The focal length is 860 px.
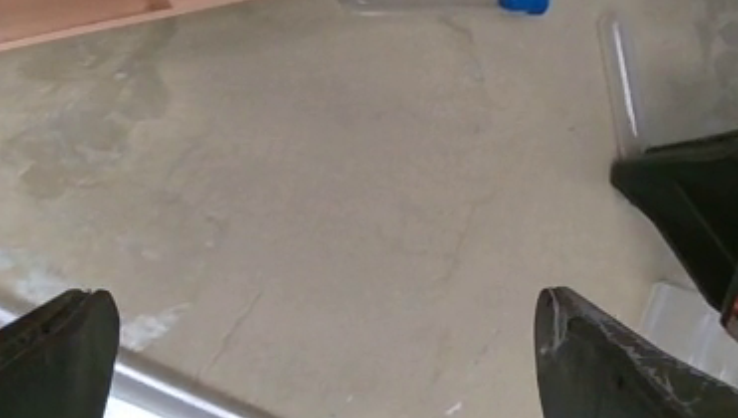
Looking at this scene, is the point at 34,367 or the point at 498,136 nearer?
the point at 34,367

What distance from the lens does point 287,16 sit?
0.982 ft

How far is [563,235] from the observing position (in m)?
0.37

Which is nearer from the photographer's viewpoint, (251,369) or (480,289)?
(251,369)

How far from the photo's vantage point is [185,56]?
288mm

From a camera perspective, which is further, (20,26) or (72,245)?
(72,245)

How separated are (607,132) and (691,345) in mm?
118

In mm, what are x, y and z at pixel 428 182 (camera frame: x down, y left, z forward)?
(-11, -23, 335)

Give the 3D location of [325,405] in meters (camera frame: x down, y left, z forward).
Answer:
(0.075, 0.017, 0.336)

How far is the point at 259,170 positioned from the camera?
0.31 m

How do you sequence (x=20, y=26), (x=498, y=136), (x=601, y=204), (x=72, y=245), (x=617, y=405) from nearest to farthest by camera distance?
(x=617, y=405)
(x=20, y=26)
(x=72, y=245)
(x=498, y=136)
(x=601, y=204)

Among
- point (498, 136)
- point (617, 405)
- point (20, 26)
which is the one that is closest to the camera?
point (617, 405)

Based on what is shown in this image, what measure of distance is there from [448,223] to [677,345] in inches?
5.58

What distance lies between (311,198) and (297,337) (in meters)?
0.05

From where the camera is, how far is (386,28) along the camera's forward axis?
31.5 centimetres

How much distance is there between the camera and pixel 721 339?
0.41 meters

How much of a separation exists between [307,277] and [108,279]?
72 millimetres

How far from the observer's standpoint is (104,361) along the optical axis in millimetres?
141

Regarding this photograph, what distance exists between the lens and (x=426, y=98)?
0.33m

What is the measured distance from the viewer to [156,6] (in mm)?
255

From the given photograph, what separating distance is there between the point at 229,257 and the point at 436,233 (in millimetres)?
84

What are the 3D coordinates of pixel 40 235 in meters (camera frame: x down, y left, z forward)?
(0.009, 0.108, 0.281)

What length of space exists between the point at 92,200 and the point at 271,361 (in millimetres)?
90
